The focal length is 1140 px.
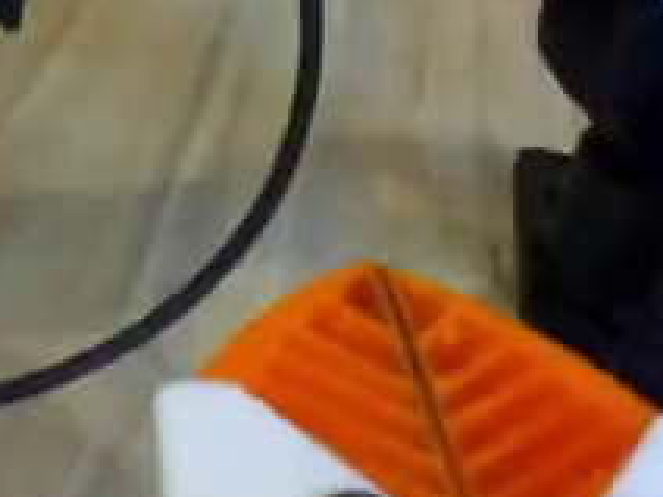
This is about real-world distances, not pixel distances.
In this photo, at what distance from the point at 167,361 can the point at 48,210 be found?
0.337 ft

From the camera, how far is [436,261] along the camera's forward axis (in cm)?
51.0

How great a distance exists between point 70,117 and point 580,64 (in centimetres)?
24.3

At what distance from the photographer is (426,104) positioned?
626 millimetres

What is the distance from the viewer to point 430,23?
714 millimetres

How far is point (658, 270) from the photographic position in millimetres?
449

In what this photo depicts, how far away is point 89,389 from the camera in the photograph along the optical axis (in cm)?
40.0

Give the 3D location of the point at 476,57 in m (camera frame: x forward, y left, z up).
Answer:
(0.684, -0.080, 0.110)

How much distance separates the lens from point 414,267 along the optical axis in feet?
1.648

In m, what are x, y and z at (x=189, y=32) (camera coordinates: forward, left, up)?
(0.645, 0.081, 0.123)

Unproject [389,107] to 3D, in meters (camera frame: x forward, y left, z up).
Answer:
(0.615, -0.028, 0.074)

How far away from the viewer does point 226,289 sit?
464 millimetres

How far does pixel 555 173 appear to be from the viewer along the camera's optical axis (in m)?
0.565

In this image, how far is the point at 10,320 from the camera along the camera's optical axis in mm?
419

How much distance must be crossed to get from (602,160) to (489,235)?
93 mm
